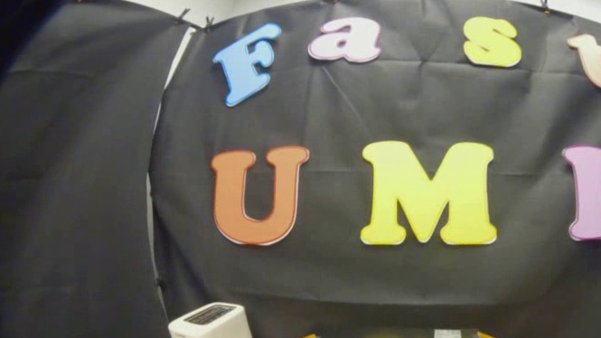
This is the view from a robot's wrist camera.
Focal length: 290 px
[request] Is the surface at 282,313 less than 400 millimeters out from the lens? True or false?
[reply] False.
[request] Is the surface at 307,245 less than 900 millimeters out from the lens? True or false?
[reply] True.
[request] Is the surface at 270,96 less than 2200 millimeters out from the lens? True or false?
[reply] True.
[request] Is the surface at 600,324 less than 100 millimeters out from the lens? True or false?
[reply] False.
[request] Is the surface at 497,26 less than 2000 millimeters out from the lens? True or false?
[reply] True.
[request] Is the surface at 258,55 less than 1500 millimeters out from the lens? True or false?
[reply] True.
